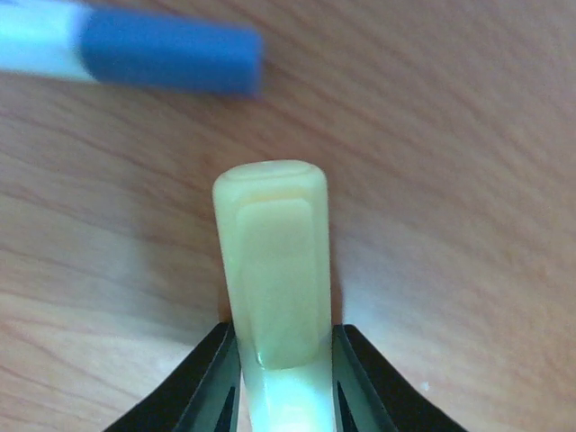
Tell me the distance from the viewpoint to the pale yellow stick at (275, 261).

About 0.077 m.

which of the point at (264, 342) and the blue-capped pen at (166, 50) does the camera see from farther away

The farther one is the point at (264, 342).

Now determine: the point at (326, 393) or the point at (226, 192), which is farther from the camera?

That's the point at (326, 393).

Estimate depth: the point at (188, 147).

It's about 0.076 m away.

In this picture, how far from the camera is the point at (40, 194)?

0.077 m or so.

What's the camera depth reading for the point at (234, 370)?

The camera is 0.083 m from the point at (234, 370).

In this picture, how far from the camera is the point at (351, 377)?

The point at (351, 377) sits about 0.067 m away.

